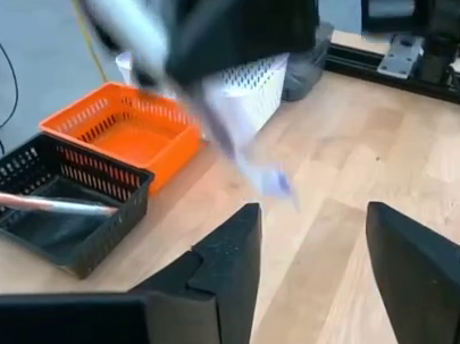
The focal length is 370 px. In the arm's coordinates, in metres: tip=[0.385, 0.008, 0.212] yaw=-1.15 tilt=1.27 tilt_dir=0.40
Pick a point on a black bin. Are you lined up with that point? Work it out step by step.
Black bin: pixel (51, 169)
Spot straight below the gripper: below the image
Offset right in the image ≈ -0.249 m
Offset up in the image ≈ 0.235 m
Image right, in the arm's axes = (cos(yaw), sin(yaw)) = (cos(-1.15), sin(-1.15)) = (0.408, -0.913)
Image up, in the arm's axes = (-sin(yaw), cos(yaw)) = (0.913, 0.408)
Move = offset right × image right + offset up × image up = -0.249 × (0.408, -0.913) + 0.235 × (0.913, 0.408) = (0.113, 0.323) m
Target = tip + move = (0.385, 0.008) + (0.113, 0.323) = (0.498, 0.331) m
Length of the move = √(0.113² + 0.323²) = 0.342 m
Lined up (within 0.02 m)? 0.342 ≥ 0.02, so no
